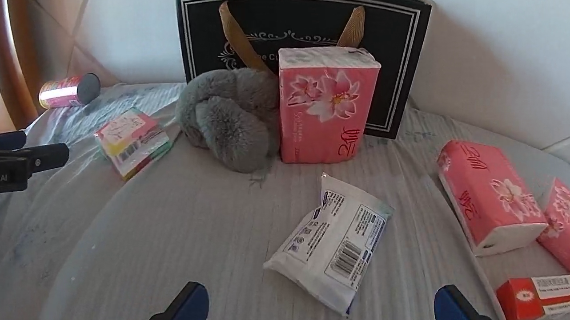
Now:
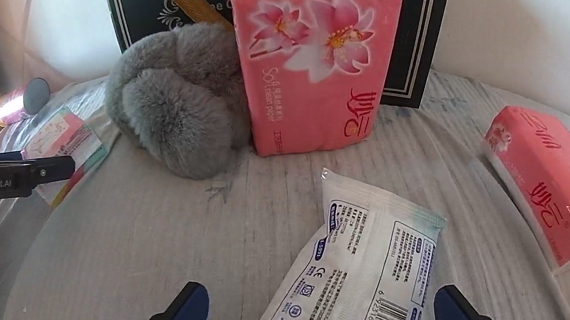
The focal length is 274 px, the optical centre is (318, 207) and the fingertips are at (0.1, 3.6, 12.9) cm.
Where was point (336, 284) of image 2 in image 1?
[323, 229]
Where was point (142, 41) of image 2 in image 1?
[210, 74]
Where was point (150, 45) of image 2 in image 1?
[218, 79]
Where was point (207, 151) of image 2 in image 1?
[252, 155]
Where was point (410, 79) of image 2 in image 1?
[389, 119]
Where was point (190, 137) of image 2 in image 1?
[243, 145]
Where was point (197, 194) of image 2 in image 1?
[242, 181]
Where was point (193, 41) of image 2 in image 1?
[248, 82]
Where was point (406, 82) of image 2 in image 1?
[386, 121]
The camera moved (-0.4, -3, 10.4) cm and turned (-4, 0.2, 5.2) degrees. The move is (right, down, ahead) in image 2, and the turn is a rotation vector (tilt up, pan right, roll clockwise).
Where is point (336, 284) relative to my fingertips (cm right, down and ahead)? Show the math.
In image 1: (323, 229)
Lens distortion: small
With the camera's turn undone = (323, 229) rotated by (4, -0.2, -5.2) degrees = (323, 209)
Disparity in y = 209 − 284 = -75 px
Pixels from centre = 209 − 207 = 2 px
Depth = (focal length × move down − pixels from centre × move ahead) ÷ disparity = (274 × (-3) − 2 × 10.4) ÷ (-75) = (-822 − 20.8) ÷ (-75) = -842.8 ÷ (-75) = 11.2 cm
Right of the camera = (x − centre x) × depth ÷ focal length = (336 − 318) × 11.2 ÷ 274 = 0.7 cm
Down from the camera = (y − centre y) × depth ÷ focal length = (284 − 207) × 11.2 ÷ 274 = 3.1 cm
Offset = (right, down, depth) − fingertips = (0.7, 3.1, 11.2) − (0.1, 3.6, 12.9) = (0.6, -0.5, -1.7) cm
Between the fingers? yes
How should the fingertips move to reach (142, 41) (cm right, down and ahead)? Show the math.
In image 1: (210, 74)
Lens distortion: too large to triangulate
Depth ≈ 14.1 cm
Right of the camera ≈ -13.0 cm
Down from the camera ≈ -12.2 cm
Offset = (right, down, depth) − fingertips = (-13.0, -12.2, 14.1) − (0.1, 3.6, 12.9) = (-13.1, -15.8, 1.2) cm
Between the fingers? no
